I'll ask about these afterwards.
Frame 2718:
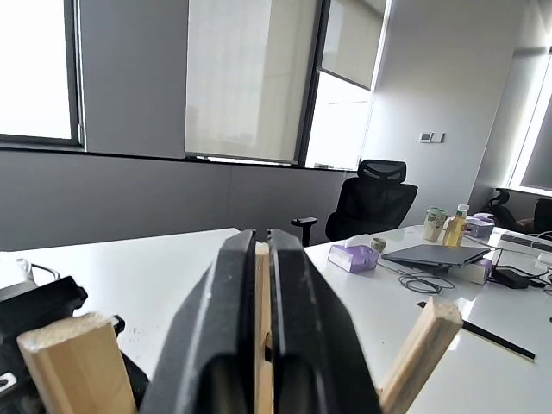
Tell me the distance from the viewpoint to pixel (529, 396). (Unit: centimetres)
About 41.1cm
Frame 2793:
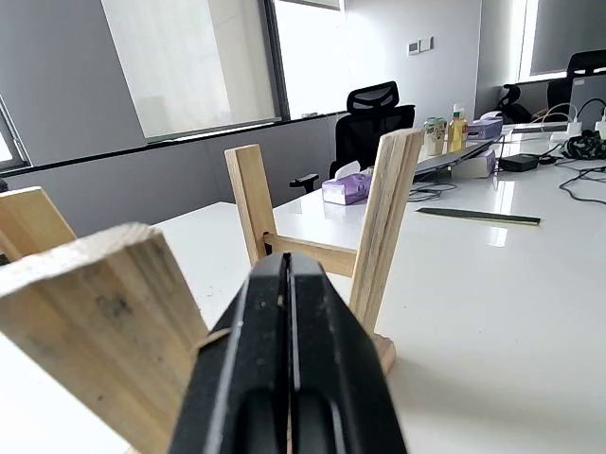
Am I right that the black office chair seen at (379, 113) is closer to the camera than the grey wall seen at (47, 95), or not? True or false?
False
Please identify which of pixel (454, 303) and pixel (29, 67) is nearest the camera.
Pixel (454, 303)
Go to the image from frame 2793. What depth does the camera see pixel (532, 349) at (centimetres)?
About 28.5cm
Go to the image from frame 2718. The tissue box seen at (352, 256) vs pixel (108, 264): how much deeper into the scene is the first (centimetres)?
About 11.6cm
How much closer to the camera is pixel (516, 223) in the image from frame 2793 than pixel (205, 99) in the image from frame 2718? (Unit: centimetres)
102.1cm
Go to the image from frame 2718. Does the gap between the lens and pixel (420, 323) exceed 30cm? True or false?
False
